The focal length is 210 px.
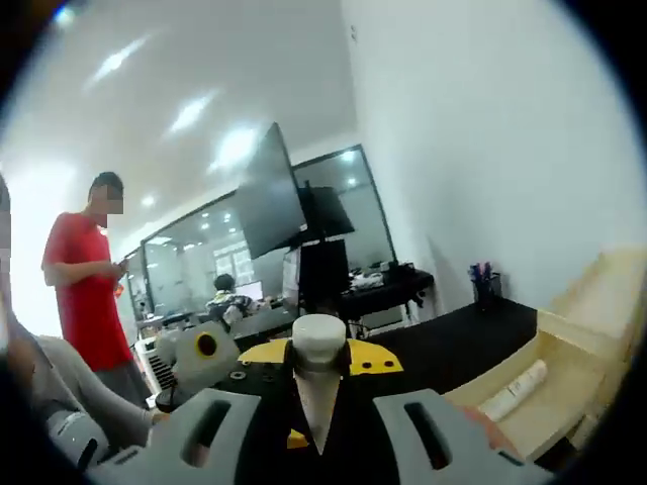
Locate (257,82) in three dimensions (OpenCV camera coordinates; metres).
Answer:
(-0.500, -1.263, 1.301)

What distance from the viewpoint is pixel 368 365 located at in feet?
0.266

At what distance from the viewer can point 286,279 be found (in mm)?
835

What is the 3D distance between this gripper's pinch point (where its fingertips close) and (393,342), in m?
0.487

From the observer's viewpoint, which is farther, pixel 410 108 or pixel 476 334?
pixel 410 108

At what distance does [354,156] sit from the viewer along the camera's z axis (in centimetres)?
251.2

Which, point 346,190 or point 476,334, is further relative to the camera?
point 346,190

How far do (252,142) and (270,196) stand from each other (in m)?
1.777

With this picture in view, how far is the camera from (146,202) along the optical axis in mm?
2318

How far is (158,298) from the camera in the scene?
10.094ft

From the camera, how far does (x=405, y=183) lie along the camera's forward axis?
1.250 meters

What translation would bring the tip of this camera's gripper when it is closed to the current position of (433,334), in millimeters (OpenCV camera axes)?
(283, 189, 339)

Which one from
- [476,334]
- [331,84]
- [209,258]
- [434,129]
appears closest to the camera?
[476,334]

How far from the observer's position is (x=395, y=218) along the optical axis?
6.148 feet

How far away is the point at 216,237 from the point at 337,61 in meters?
2.727

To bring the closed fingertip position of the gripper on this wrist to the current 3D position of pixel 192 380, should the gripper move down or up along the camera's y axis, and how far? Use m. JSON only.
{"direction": "down", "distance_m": 0.075}

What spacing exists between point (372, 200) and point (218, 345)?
2.455m

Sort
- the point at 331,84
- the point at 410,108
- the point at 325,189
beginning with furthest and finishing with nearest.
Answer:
the point at 331,84 > the point at 325,189 > the point at 410,108

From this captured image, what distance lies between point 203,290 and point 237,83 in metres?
2.871

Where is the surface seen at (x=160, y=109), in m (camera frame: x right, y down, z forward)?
(-1.304, -1.076, 1.122)

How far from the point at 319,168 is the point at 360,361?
8.985ft

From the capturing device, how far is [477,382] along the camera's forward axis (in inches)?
5.56

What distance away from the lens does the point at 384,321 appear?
2.323 metres

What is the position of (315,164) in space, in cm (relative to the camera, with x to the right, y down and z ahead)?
(-5.9, -100.1, 264.9)

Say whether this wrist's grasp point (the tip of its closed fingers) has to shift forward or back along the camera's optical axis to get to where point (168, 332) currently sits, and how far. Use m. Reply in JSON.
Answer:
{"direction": "forward", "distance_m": 0.041}

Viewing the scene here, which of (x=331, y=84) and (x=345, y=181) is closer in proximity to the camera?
(x=331, y=84)

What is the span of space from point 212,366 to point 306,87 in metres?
1.983
